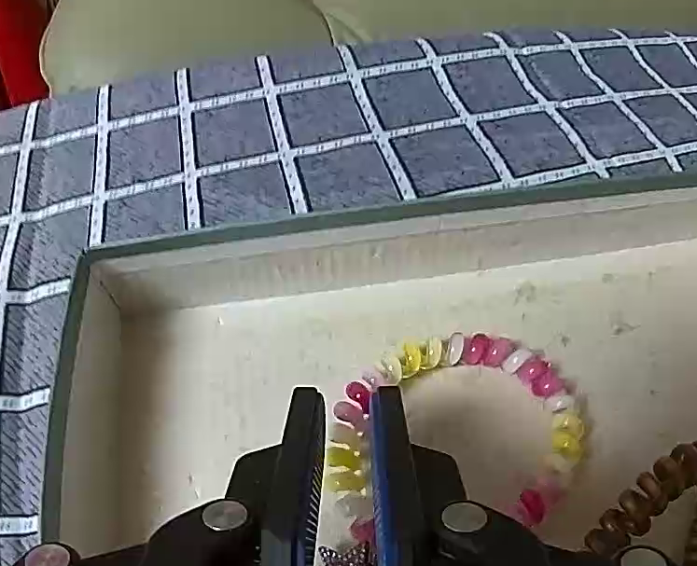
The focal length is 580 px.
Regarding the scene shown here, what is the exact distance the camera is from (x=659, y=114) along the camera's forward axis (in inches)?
9.25

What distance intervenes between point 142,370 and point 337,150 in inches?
4.58

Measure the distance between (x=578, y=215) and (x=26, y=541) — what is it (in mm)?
193

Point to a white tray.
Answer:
[438, 292]

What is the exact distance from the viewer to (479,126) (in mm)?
232

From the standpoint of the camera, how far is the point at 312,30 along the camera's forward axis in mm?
435

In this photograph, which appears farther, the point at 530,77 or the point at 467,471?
the point at 530,77

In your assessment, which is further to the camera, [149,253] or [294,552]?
[149,253]

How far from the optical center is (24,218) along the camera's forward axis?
20.9 centimetres

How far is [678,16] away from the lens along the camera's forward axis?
0.484m

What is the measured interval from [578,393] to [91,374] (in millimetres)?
137

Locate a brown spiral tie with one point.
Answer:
[678, 506]

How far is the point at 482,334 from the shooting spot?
0.531ft

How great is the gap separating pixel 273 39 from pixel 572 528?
1.312 feet

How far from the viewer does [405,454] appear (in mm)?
95

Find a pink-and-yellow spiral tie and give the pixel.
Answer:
(531, 366)

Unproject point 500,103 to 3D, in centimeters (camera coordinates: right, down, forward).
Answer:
(6.8, -7.9, 24.1)

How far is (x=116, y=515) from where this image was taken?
13.6cm

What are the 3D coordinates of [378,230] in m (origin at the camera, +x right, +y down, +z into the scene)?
(0.008, -0.015, 0.162)

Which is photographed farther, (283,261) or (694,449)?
(283,261)
